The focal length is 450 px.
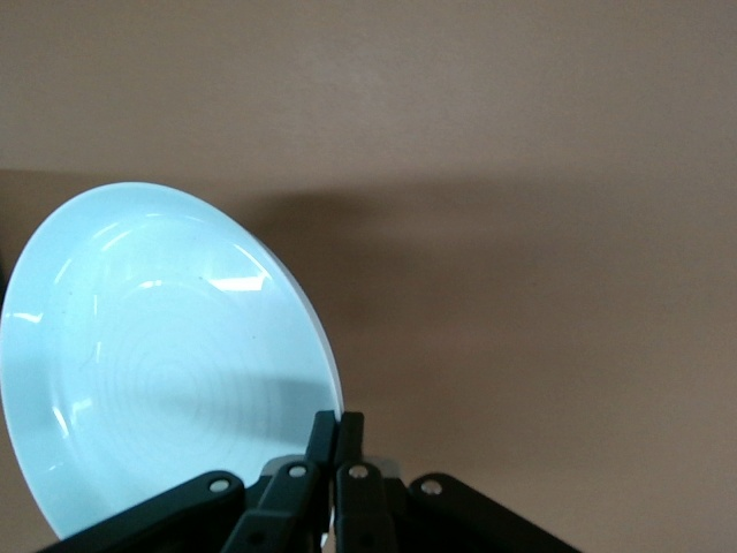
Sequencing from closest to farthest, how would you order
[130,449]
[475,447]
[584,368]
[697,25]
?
[130,449]
[697,25]
[584,368]
[475,447]

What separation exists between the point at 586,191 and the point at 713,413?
0.253m

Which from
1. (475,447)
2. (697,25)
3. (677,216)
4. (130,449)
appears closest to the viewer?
(130,449)

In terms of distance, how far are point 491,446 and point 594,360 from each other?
0.425 ft

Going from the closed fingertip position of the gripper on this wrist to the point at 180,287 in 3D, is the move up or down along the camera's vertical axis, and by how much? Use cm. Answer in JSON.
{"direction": "up", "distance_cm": 5.6}

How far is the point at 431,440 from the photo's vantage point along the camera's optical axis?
43.8cm

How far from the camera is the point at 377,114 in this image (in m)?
0.353

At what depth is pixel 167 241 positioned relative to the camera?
0.182 metres

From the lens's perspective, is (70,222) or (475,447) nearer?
(70,222)

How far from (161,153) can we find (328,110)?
0.145 m

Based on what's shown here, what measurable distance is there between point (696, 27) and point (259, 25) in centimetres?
32.4

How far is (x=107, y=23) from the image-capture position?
34.1 cm

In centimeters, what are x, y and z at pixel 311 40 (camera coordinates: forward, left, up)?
(33.9, 4.6, 18.2)

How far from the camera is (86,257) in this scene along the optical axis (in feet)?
0.624

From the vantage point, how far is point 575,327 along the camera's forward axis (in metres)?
0.399

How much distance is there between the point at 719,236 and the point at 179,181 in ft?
1.497

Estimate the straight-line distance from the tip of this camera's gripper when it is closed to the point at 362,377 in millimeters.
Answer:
259

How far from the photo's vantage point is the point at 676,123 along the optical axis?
0.345 meters

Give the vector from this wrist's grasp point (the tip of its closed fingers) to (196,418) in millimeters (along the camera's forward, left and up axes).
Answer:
(28, 65, -1)

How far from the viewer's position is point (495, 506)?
0.104 metres

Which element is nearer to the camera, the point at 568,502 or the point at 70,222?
the point at 70,222

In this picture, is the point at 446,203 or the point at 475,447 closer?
the point at 446,203

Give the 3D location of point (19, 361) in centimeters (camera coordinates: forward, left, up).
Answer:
(19.6, 15.7, -3.7)

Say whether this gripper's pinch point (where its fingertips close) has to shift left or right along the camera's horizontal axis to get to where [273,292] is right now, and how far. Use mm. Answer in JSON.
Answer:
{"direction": "left", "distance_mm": 27}

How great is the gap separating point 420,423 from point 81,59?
1.404ft

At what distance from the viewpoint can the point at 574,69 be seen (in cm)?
33.7

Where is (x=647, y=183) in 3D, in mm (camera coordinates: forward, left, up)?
(359, -225, 77)
